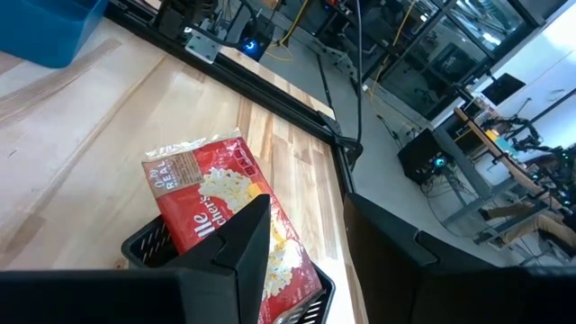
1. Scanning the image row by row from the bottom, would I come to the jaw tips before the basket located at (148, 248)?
No.
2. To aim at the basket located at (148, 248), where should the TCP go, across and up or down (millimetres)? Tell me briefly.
112 mm to the left and 79 mm down, roughly.
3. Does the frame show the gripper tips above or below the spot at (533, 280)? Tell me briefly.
The gripper tips appear above the spot at (533, 280) in the frame.
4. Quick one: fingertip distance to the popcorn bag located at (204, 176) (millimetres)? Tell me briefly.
151 mm.
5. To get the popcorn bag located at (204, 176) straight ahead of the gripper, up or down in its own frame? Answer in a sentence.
In the gripper's own frame, pointing straight at the popcorn bag located at (204, 176) requires the gripper to move down.
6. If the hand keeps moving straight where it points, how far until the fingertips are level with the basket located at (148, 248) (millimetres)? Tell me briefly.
Looks like 81 mm.
